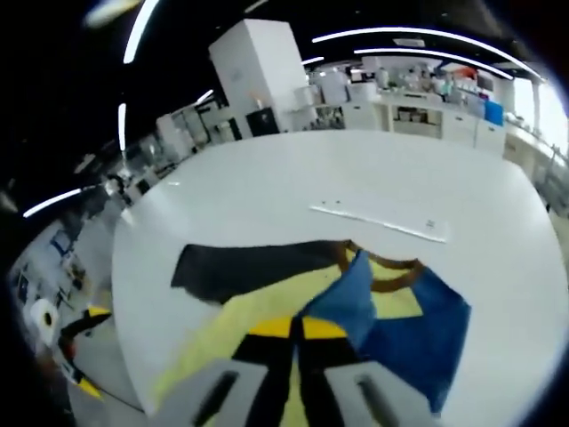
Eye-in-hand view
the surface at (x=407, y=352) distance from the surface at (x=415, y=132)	397.4 cm.
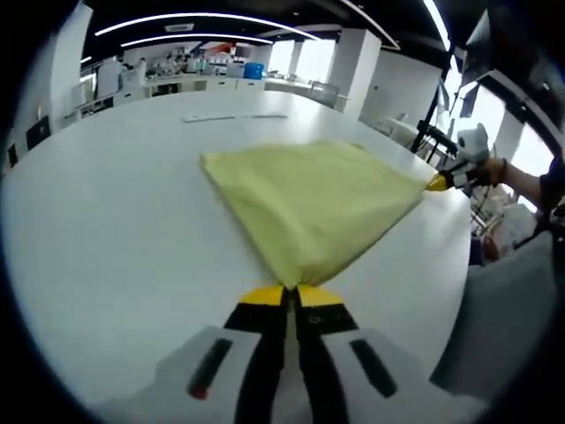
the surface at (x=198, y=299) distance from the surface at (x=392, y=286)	16.7 cm.
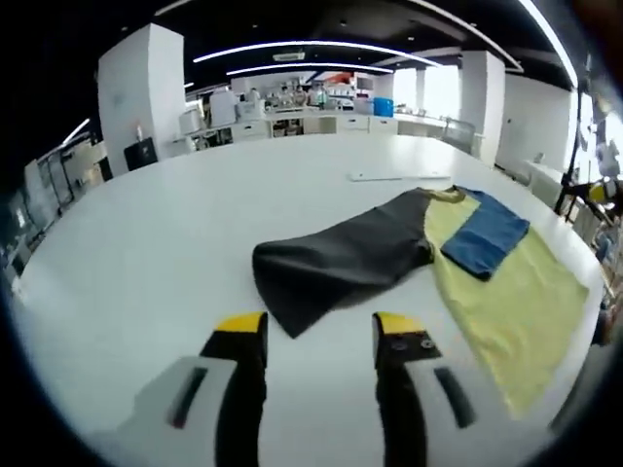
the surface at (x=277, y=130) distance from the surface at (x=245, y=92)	271.4 cm.
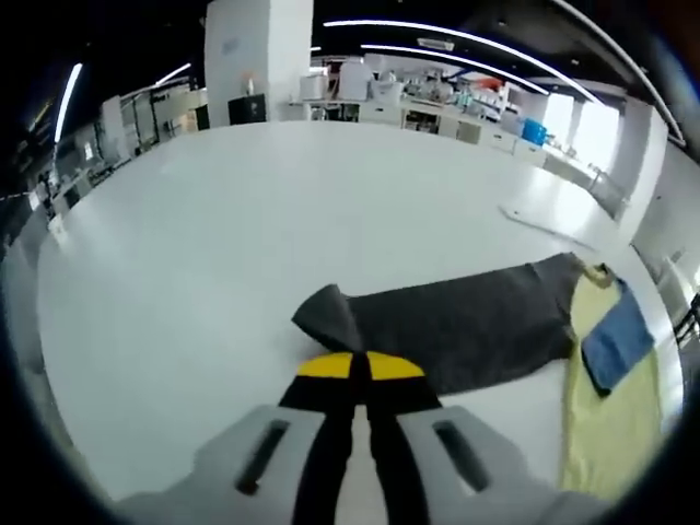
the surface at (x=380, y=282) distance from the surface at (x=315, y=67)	680.7 cm.
